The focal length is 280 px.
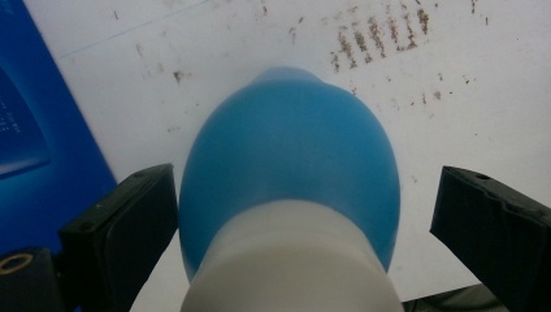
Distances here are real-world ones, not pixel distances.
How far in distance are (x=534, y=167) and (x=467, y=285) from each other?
12.1 cm

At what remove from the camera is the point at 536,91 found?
0.21 m

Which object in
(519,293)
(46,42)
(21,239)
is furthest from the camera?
(46,42)

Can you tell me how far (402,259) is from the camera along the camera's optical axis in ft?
0.84

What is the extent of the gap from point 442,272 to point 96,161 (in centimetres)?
31.4

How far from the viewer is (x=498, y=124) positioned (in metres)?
0.22

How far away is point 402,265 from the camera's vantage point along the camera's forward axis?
10.11 inches

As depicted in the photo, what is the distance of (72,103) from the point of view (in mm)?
213

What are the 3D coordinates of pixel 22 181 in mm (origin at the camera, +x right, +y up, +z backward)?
(-145, -14, -160)

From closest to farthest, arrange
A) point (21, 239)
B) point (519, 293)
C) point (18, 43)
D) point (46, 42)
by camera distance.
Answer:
point (519, 293)
point (21, 239)
point (18, 43)
point (46, 42)

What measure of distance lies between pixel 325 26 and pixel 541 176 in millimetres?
214

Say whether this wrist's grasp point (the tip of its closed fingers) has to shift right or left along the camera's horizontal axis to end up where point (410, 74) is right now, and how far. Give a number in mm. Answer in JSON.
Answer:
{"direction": "right", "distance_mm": 90}

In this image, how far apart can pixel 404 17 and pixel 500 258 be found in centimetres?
17.9

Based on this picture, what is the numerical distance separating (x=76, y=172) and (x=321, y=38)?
0.20 meters

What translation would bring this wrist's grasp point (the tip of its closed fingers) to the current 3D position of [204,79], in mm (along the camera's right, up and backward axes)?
(-63, 65, -97)

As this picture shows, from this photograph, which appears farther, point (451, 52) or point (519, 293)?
point (451, 52)

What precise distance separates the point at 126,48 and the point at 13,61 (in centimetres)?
6.5

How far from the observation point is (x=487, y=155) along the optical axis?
8.84 inches

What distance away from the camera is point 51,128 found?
0.614ft

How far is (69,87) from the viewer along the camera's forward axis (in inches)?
8.42

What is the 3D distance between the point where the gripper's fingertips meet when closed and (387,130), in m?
0.14

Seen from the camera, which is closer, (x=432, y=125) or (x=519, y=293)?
(x=519, y=293)

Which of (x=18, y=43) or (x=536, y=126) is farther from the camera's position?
(x=536, y=126)

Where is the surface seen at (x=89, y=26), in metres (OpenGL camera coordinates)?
(-0.134, 0.093, -0.201)

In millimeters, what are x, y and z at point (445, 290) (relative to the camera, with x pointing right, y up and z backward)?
(160, -127, -264)

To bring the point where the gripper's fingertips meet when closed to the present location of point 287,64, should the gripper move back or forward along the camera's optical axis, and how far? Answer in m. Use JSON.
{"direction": "forward", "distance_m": 0.093}

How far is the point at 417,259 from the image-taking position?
254 mm
